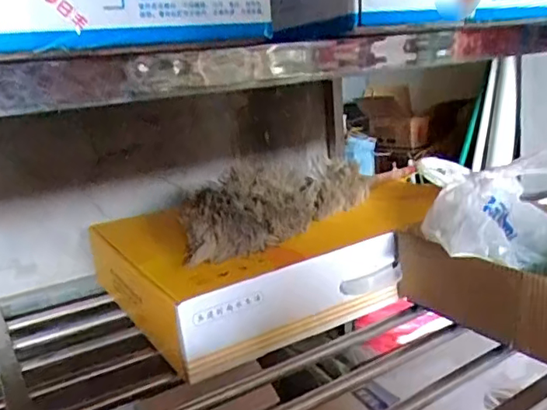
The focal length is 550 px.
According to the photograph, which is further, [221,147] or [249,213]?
[221,147]

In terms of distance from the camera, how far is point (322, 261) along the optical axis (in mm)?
748

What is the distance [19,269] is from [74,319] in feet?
0.540

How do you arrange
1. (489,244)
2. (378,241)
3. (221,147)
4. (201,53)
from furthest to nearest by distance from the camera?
(221,147)
(378,241)
(489,244)
(201,53)

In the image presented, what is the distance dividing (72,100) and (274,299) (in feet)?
1.590

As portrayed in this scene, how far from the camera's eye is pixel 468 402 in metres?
0.845

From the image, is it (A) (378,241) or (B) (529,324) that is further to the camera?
(A) (378,241)

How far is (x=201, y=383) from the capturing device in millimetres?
682

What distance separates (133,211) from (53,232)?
154mm

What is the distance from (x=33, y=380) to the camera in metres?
0.717

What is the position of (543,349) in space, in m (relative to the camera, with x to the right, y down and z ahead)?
(0.310, 0.166, 0.634)

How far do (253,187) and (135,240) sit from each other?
0.733ft

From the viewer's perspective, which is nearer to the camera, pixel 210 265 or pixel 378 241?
pixel 210 265

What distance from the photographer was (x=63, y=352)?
2.561 feet

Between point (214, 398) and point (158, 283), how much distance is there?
0.518ft

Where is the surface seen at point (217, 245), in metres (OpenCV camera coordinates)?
(-0.074, 0.054, 0.725)

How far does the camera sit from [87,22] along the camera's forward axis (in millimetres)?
263

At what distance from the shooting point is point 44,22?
257 mm

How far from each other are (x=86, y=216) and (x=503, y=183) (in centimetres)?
71.8

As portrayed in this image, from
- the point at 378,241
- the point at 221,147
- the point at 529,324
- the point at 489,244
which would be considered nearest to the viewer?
the point at 529,324

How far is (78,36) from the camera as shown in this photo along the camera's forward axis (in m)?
0.263

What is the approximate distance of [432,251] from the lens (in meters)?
0.782

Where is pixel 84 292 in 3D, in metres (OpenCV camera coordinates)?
(-0.349, 0.161, 1.020)
